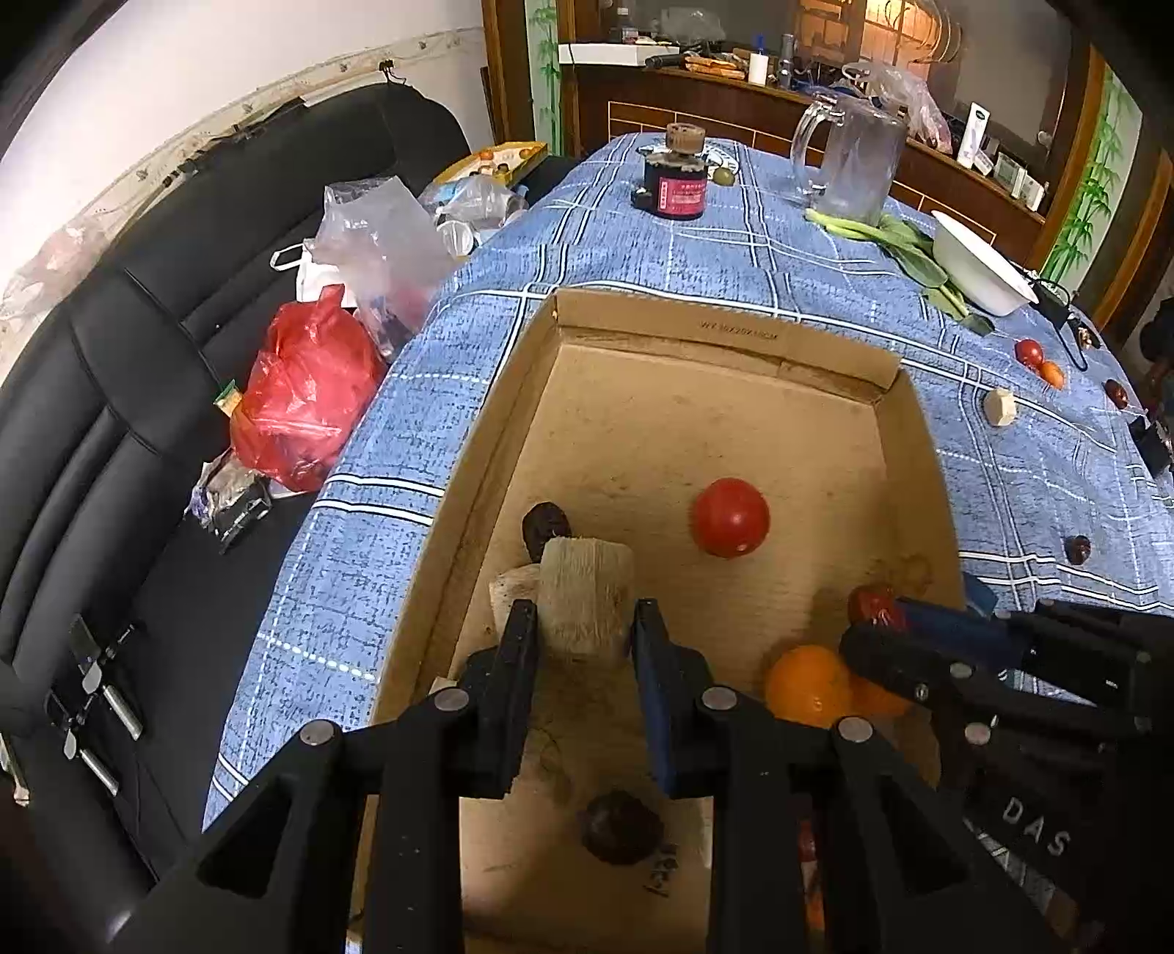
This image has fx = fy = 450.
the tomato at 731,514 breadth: 3.2 cm.
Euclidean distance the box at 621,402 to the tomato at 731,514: 9.1 cm.
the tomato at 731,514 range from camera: 16.3 cm.
